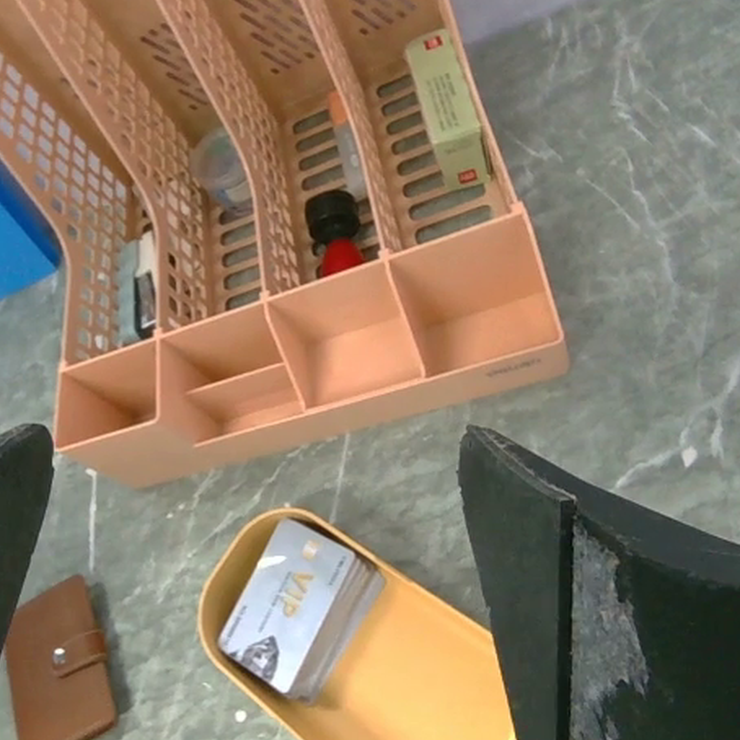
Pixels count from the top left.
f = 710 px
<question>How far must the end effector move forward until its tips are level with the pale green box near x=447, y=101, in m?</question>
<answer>Approx. 0.381 meters</answer>
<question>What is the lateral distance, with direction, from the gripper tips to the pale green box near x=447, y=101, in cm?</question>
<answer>12.3 centimeters to the right</answer>
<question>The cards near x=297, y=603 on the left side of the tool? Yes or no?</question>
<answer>No</answer>
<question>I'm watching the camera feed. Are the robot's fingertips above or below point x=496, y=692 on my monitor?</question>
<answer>Above</answer>
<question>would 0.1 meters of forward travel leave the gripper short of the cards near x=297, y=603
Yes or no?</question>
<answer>No</answer>
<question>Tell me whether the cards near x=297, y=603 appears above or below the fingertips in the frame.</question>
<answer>Below</answer>
